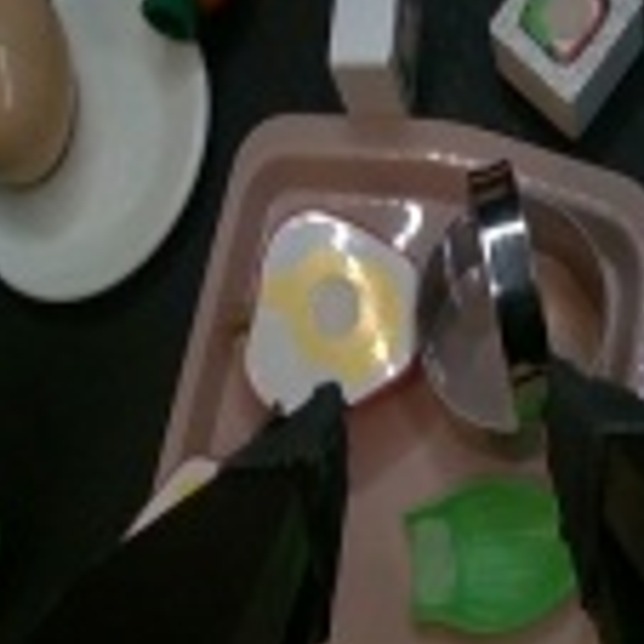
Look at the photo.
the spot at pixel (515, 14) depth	30.4 cm.
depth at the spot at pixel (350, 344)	30.4 cm.
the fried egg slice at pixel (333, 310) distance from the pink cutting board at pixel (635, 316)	10.0 cm.
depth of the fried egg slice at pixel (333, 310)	30.9 cm.
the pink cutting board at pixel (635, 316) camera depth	27.9 cm.
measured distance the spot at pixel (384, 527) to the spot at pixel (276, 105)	13.0 cm.
